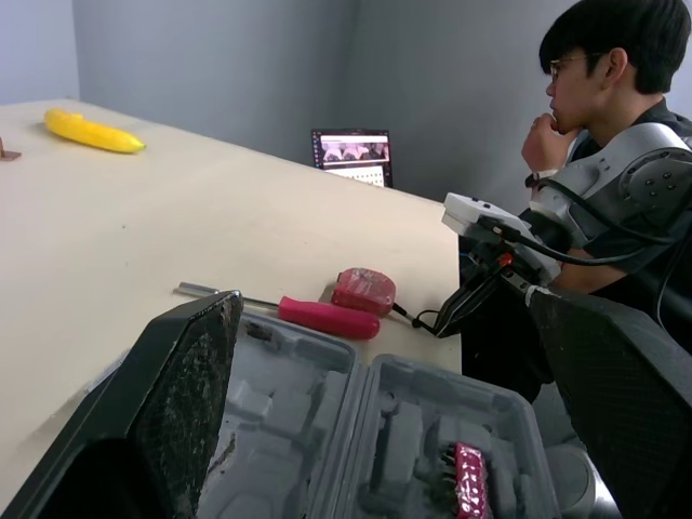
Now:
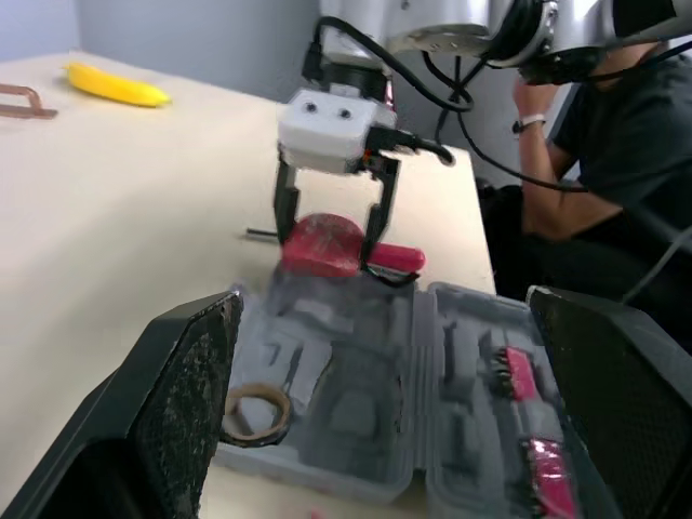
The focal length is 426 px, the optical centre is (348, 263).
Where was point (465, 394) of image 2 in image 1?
[396, 504]
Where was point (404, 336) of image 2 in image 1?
[330, 423]
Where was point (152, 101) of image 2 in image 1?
[125, 147]
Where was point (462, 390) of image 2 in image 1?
[391, 499]
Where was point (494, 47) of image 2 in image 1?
moved
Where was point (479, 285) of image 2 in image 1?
[442, 359]
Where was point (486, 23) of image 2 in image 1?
moved
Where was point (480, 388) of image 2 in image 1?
[417, 497]
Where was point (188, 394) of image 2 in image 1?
on the gripper
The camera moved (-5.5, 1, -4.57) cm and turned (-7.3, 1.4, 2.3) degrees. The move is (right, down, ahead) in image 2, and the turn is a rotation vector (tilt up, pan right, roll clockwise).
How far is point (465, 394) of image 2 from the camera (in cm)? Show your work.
Match in image 1: (396, 504)
Lens distortion: small
With the camera's turn undone = (396, 504) rotated by (7.3, -1.4, -2.3) degrees = (391, 435)
Parallax in x = 391 − 465 = -74 px
Pixels from centre = 391 − 348 = 43 px
Depth = (focal length × move right − pixels from centre × move ahead) ÷ parallax = (426 × (-5.5) − 43 × (-4.57)) ÷ (-74) = (-2343 − (-196.51)) ÷ (-74) = -2146.49 ÷ (-74) = 29.0 cm
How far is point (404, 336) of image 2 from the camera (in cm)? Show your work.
Match in image 1: (330, 423)
Lens distortion: small
With the camera's turn undone = (330, 423) rotated by (7.3, -1.4, -2.3) degrees = (326, 365)
Parallax in x = 326 − 404 = -78 px
Pixels from centre = 326 − 348 = -22 px
Depth = (focal length × move right − pixels from centre × move ahead) ÷ parallax = (426 × (-5.5) − (-22) × (-4.57)) ÷ (-78) = (-2343 − 100.54) ÷ (-78) = -2443.54 ÷ (-78) = 31.3 cm
